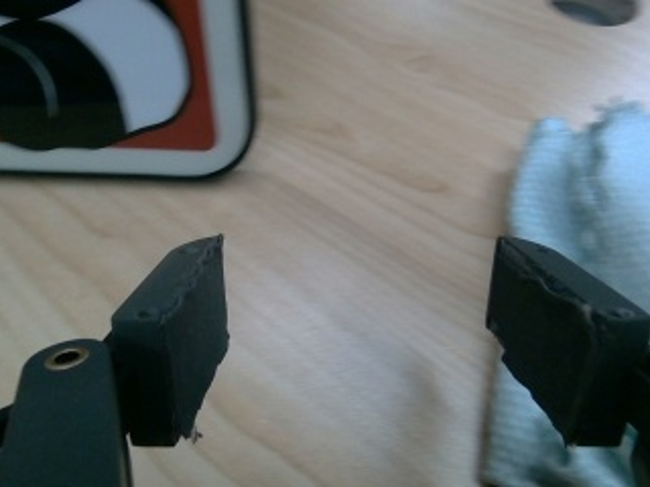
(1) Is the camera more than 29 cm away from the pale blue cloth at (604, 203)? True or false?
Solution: false
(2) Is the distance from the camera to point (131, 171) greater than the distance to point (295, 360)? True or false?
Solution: true
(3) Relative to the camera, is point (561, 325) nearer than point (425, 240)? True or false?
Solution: true
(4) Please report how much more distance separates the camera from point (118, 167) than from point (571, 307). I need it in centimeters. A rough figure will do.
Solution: ~10 cm
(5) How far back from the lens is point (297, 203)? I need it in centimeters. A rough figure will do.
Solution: ~17 cm
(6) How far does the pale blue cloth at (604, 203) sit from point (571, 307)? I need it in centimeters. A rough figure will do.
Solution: ~8 cm
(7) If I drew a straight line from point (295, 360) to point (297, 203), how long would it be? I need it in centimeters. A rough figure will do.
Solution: ~6 cm
